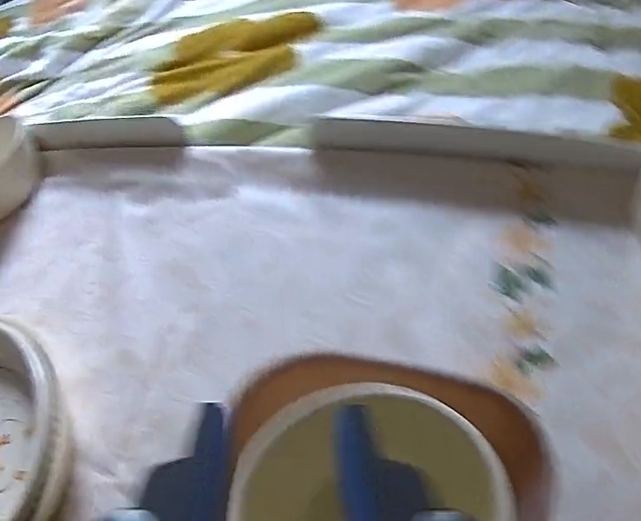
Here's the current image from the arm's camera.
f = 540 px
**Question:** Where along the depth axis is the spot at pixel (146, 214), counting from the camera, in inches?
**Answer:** 15.6 inches

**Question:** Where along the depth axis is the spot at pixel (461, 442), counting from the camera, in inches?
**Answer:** 7.5 inches

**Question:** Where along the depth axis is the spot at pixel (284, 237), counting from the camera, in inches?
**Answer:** 14.0 inches

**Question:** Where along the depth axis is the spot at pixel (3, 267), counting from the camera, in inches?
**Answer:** 15.9 inches

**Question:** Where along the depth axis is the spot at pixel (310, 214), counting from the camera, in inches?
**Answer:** 14.2 inches

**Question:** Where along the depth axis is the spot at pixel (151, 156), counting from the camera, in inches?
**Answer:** 16.7 inches

